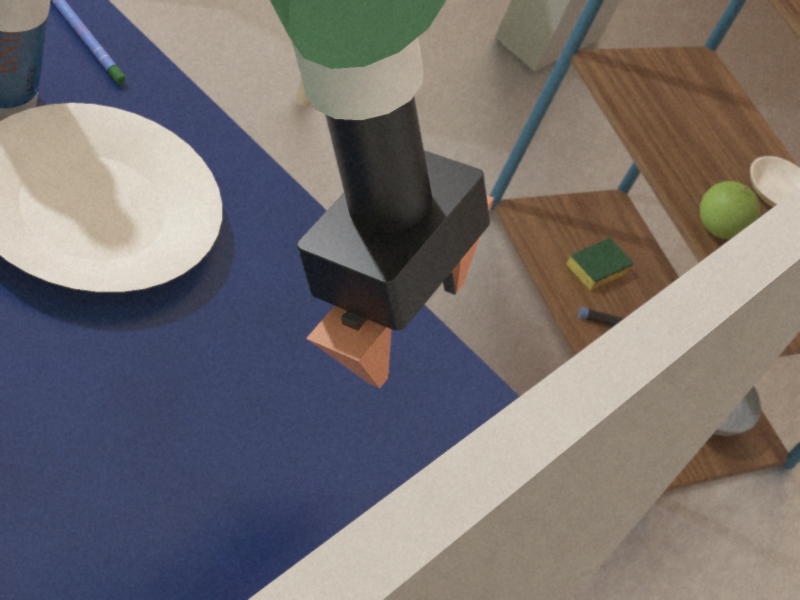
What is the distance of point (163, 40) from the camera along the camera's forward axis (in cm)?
205.2

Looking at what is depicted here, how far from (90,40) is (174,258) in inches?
8.10

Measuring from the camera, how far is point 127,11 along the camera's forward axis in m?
2.070

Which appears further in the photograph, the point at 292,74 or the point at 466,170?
the point at 292,74

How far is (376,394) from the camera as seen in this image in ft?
2.636

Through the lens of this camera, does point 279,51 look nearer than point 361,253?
No

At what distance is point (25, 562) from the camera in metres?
0.666

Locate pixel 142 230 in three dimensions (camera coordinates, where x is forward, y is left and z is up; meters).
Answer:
(0.825, 0.161, 0.043)

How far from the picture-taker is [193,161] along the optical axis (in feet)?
2.823

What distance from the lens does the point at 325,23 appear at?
0.503 metres

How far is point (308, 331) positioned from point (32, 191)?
0.192 m

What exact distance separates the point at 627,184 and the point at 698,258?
0.517 m

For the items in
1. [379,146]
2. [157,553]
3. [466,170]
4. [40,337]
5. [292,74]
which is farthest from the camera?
[292,74]

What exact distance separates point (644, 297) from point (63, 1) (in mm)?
1236

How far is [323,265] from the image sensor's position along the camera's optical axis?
24.29 inches

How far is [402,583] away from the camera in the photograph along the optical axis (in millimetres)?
325

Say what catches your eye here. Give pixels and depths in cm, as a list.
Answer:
- plate [102, 198]: 83.2 cm

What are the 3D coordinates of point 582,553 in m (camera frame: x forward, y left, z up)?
(0.679, -0.094, -0.130)
